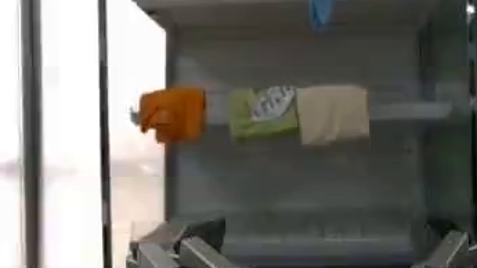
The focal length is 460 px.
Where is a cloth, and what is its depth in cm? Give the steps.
Position in the image: (332, 107)
Edge pixels: (299, 115), (368, 115)
Apparent size = 368 - 299 = 69 px
Real size ≈ 18.7 cm
Depth = focal length × real size / apparent size = 460 × 18.7 / 69 = 124.7 cm
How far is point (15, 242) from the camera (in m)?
1.95
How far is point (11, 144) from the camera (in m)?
1.96
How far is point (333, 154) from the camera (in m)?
1.61
